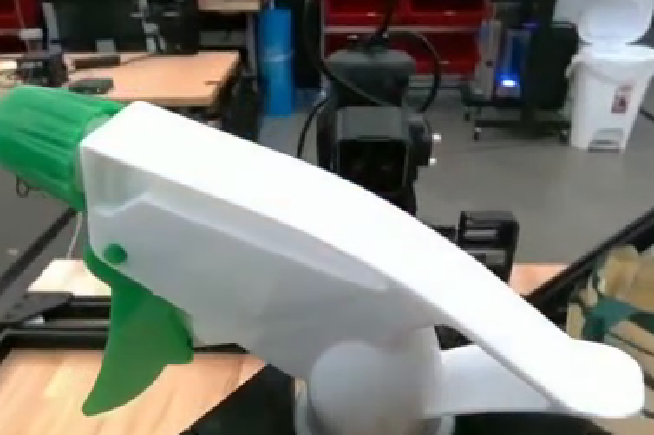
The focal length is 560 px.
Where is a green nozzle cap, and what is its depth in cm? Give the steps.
Location: (44, 120)
Opposite edges: (30, 185), (65, 90)
Apparent span = √((65 − 30)² + (185 − 90)²) = 101 px
Actual span ≈ 1.4 cm
Distance from the camera = focal length × actual span / apparent span = 560 × 1.4 / 101 = 7.8 cm
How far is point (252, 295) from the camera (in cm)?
7.5
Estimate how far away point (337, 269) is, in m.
0.069
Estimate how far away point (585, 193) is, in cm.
308.1
